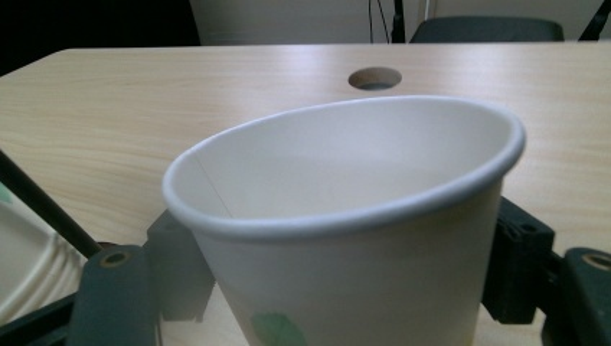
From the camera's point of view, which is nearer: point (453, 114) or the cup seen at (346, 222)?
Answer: the cup seen at (346, 222)
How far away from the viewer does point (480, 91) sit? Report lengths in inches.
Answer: 10.1 inches
